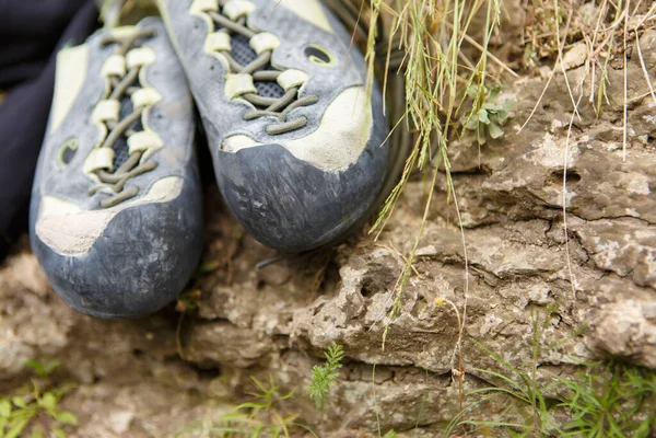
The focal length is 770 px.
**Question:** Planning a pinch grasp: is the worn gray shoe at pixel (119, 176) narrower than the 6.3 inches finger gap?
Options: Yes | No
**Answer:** Yes

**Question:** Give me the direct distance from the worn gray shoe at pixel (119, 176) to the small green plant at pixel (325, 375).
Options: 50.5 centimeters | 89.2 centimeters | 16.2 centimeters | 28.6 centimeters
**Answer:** 16.2 centimeters

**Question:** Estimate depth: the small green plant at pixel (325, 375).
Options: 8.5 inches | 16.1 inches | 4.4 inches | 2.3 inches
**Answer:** 16.1 inches

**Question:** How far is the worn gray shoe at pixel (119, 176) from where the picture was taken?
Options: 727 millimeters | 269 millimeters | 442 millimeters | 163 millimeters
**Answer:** 442 millimeters

